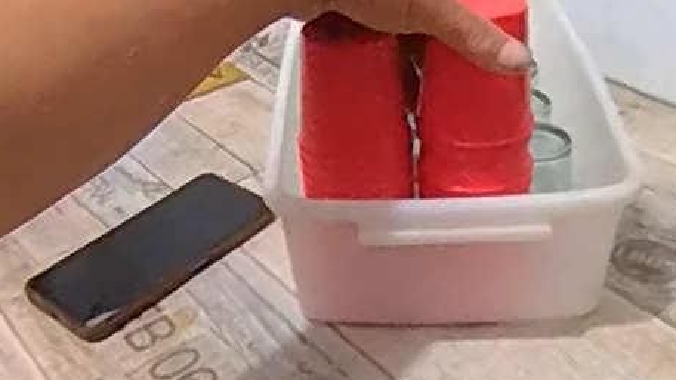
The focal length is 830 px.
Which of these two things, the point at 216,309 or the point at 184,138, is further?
the point at 184,138

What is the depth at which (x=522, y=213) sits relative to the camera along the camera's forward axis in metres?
0.435

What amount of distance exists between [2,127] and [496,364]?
315mm

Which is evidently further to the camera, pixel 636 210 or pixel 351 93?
pixel 636 210

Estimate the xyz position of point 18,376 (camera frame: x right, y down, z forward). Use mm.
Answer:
(-188, 109, 489)

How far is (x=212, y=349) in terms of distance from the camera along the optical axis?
1.629 ft

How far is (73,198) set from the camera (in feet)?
2.052

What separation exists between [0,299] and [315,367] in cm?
22.2

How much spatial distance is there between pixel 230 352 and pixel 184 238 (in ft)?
0.361

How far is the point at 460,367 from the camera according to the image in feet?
1.558

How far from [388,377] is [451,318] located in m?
0.058

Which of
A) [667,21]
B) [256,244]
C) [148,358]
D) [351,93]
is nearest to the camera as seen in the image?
[351,93]

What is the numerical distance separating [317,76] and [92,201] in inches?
10.70

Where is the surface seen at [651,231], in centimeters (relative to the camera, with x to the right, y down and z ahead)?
(21.4, 2.8, 56.5)

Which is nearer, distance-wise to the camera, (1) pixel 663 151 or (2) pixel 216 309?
(2) pixel 216 309

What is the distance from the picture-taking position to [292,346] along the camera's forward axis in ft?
1.628

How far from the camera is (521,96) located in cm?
43.4

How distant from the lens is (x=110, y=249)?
566 mm

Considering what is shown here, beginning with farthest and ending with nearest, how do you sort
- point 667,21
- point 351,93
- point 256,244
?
point 667,21 > point 256,244 > point 351,93

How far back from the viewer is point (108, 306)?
529 mm

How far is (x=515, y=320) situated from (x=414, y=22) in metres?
0.205

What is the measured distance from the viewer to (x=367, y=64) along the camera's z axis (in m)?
0.433

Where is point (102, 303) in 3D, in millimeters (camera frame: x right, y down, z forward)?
(-150, 73, 531)
